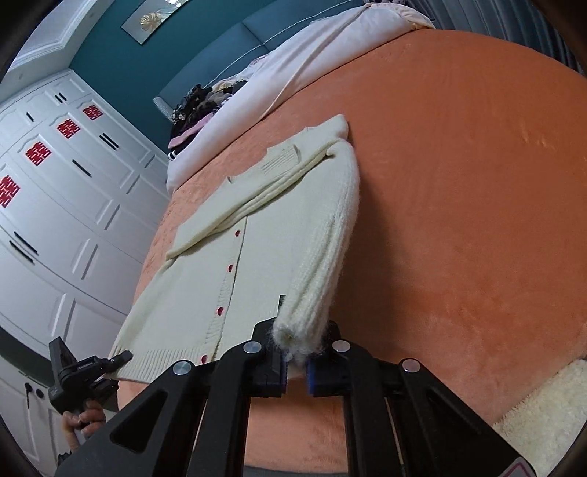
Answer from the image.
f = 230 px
Q: What's nearer the camera in this picture, point <370, 81> or point <406, 150>?
A: Closer: point <406, 150>
Q: Which one is closer up, point <400, 295> or point <142, 204>?
A: Point <400, 295> is closest.
Q: Who is nearer to the camera, point <373, 217> or point <124, 177>?
A: Point <373, 217> sits closer.
Q: Estimate how far from the lens point <471, 145> is.
A: Roughly 20.6cm.
Q: Please compute the straight-line distance between point <471, 145> and point <406, 150>.
A: ~9.8cm
Q: How far apart are point <370, 81> and point <142, 204> in real space, point to point?
A: Just about 171.8cm.
